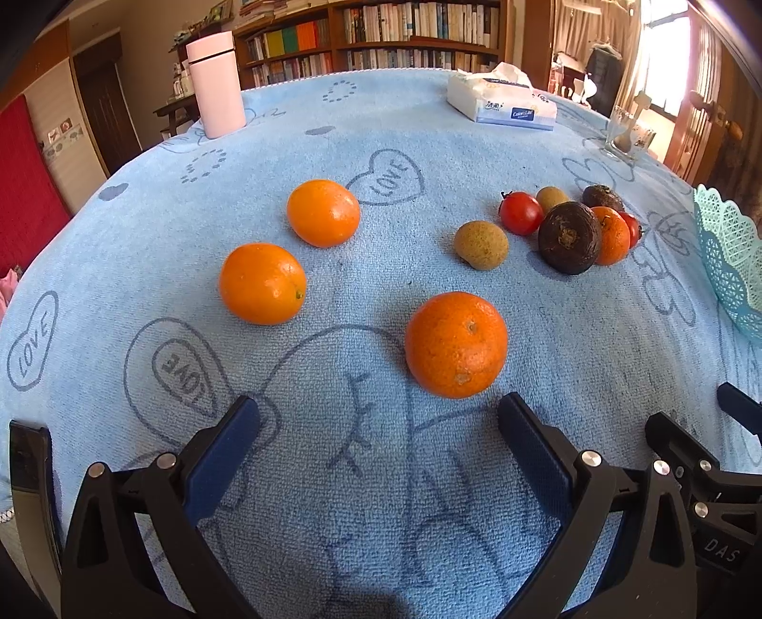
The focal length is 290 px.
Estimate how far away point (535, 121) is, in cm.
27.0
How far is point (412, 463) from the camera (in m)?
0.09
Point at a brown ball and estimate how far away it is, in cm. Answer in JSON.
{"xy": [480, 244], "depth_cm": 13.3}
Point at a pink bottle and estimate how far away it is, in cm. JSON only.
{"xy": [228, 106], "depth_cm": 28.4}
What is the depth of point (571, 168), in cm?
21.7
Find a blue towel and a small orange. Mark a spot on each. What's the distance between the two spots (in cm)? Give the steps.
Blue towel: pixel (376, 497), depth ≈ 8.7 cm
Small orange: pixel (456, 336), depth ≈ 9.3 cm
Offset across the image ≈ 6.1 cm
Depth offset = 9.3 - 8.7 = 0.6 cm
Straight-line distance = sqrt(offset across the image^2 + depth offset^2) = sqrt(6.1^2 + 0.6^2) = 6.1 cm
